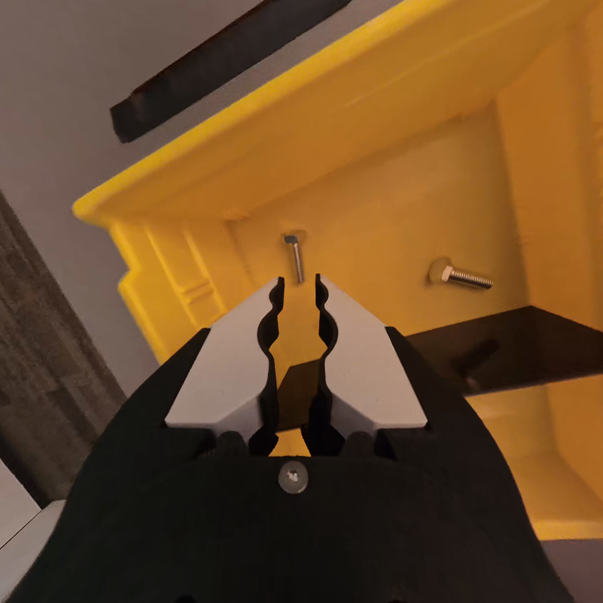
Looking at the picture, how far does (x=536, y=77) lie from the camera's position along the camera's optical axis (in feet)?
0.385

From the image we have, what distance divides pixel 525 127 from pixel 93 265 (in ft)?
1.072

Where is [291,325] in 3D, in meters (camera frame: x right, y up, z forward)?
(-0.008, -0.020, 0.211)

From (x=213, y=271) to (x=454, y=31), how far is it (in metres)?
0.146

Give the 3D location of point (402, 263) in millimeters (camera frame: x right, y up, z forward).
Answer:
(72, 27, 181)

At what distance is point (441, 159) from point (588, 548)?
1.192 ft

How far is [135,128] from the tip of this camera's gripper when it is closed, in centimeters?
17.1

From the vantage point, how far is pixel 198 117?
178mm

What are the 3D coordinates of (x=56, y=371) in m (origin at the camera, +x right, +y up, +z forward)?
(-1.304, -0.372, 1.348)

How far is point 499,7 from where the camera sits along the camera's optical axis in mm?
73

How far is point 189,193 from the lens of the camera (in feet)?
0.388

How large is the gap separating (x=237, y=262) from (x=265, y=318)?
0.335 ft

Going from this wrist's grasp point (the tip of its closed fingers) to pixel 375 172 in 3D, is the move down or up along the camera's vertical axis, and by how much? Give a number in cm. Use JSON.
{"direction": "up", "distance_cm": 7.1}

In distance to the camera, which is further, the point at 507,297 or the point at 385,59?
the point at 507,297

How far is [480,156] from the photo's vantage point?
0.155m

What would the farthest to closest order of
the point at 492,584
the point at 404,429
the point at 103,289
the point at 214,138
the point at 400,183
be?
the point at 103,289 > the point at 400,183 > the point at 214,138 > the point at 404,429 > the point at 492,584

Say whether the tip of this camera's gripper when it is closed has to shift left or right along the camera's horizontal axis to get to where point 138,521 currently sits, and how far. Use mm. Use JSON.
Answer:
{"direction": "left", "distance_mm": 28}

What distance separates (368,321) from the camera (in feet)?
0.322

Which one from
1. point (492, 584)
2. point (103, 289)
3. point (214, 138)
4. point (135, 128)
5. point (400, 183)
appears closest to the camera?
point (492, 584)

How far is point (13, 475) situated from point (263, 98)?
8.824ft

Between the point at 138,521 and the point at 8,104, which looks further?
the point at 8,104

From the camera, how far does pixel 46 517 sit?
5.304 ft

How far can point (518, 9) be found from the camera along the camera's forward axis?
0.253 feet

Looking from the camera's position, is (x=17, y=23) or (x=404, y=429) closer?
(x=404, y=429)

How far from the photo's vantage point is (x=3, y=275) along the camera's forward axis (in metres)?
1.221

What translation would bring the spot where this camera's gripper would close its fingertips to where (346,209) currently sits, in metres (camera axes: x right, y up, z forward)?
(0.032, 0.050, 0.024)

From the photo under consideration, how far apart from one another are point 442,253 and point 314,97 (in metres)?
0.135
